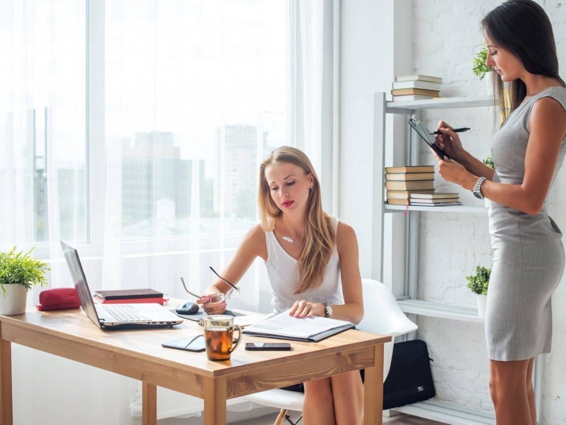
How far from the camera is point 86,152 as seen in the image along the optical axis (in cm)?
300

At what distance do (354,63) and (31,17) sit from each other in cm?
166

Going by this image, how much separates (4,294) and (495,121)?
1.66 metres

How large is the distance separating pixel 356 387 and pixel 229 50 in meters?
1.75

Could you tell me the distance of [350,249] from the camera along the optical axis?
2.54 metres

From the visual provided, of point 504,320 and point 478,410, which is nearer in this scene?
point 504,320

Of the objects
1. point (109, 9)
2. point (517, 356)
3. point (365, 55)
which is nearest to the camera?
point (517, 356)

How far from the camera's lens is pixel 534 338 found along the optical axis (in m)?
2.11

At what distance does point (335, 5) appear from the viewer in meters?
3.82

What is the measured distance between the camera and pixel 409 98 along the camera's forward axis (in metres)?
3.28

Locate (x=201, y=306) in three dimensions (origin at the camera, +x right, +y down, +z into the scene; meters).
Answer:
(-0.25, 0.29, 2.30)

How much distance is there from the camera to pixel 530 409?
216 cm

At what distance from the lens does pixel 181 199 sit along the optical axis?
3.23 m

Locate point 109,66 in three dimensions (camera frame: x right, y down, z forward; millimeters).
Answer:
(-705, -592, 2998)

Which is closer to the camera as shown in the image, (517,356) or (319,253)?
(517,356)

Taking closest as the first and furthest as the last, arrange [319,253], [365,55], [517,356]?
[517,356], [319,253], [365,55]

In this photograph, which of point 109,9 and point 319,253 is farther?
point 109,9

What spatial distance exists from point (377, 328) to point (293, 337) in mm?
1068

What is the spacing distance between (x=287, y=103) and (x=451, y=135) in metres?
1.31

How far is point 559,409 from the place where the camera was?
3.15m

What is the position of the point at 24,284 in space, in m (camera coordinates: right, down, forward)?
(-0.81, 0.23, 2.31)

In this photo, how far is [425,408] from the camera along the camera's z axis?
344 centimetres

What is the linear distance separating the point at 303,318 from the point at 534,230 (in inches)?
27.6
